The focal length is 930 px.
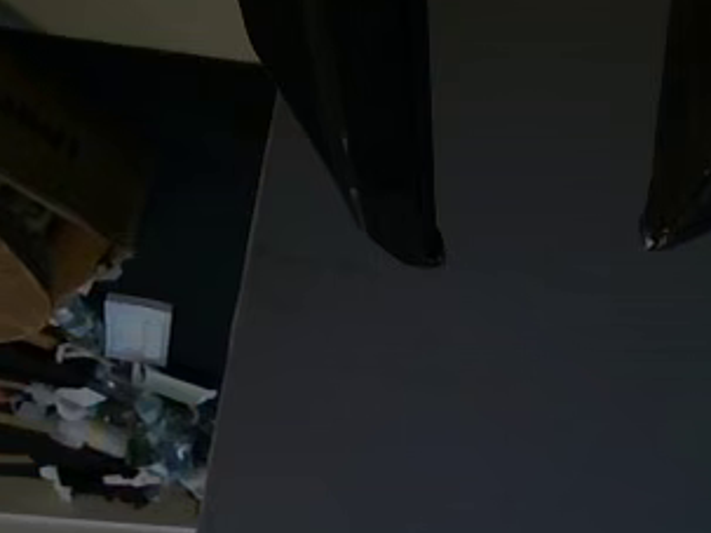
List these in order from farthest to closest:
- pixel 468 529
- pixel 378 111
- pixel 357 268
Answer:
pixel 357 268 > pixel 468 529 > pixel 378 111

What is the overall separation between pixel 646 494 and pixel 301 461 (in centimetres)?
12.1

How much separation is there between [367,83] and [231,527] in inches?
9.63

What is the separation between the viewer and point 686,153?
0.094 metres

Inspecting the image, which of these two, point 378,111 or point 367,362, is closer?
point 378,111

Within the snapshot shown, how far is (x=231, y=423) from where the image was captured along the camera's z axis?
12.78 inches

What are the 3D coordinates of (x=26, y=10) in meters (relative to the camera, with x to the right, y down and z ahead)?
(-0.354, -0.276, 1.133)

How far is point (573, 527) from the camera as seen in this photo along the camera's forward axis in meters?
0.311

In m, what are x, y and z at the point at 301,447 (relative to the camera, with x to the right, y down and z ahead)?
(-0.018, 0.061, 0.321)

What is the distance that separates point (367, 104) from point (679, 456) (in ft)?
0.939

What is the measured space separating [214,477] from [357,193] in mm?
237

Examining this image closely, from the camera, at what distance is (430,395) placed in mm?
338

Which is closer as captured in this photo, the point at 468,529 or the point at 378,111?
the point at 378,111

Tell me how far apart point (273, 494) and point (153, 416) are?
4.657 feet

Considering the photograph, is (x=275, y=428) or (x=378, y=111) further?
(x=275, y=428)

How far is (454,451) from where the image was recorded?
0.325m

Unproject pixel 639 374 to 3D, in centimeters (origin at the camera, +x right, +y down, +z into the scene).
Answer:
(10.8, 4.1, 35.2)

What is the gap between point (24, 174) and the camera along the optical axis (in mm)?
1088

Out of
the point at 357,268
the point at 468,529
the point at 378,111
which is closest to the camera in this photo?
the point at 378,111

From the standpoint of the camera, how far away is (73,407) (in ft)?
5.500

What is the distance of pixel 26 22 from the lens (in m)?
1.145

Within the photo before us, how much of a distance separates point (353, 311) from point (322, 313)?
0.44 inches

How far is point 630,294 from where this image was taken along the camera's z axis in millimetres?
374
